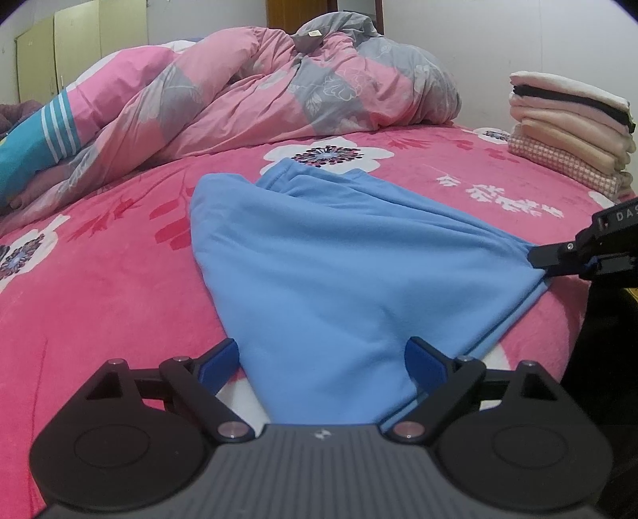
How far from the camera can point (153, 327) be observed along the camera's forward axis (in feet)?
0.598

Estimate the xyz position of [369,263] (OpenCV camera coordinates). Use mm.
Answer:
(31, -7, 189)

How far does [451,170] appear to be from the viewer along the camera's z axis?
0.404m

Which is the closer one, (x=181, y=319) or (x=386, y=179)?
(x=181, y=319)

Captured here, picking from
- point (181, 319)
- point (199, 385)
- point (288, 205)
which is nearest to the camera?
point (199, 385)

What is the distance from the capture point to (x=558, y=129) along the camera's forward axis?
416 mm

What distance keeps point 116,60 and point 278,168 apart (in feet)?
2.079

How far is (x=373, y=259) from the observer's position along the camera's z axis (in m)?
0.193

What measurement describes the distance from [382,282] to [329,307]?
0.113 ft

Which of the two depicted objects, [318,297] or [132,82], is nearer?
[318,297]

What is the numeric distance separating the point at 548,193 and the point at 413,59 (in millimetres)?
606

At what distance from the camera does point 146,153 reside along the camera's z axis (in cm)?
55.5

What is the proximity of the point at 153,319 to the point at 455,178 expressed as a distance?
39.3 cm

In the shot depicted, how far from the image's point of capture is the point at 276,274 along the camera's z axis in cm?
18.9

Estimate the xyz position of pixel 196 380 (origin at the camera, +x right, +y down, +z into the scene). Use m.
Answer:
(-0.039, 0.033, 0.084)

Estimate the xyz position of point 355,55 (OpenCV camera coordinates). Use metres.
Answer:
(0.093, -0.605, 0.660)

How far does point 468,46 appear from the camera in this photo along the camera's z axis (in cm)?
119.7

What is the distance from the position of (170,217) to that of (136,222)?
5.9cm

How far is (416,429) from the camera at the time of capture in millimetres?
62

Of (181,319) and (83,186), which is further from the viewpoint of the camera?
(83,186)

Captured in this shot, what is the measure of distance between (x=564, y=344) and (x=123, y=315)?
1.076 feet

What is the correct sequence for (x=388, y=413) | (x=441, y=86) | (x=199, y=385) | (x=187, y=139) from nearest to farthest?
1. (x=199, y=385)
2. (x=388, y=413)
3. (x=187, y=139)
4. (x=441, y=86)

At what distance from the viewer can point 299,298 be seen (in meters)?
0.173
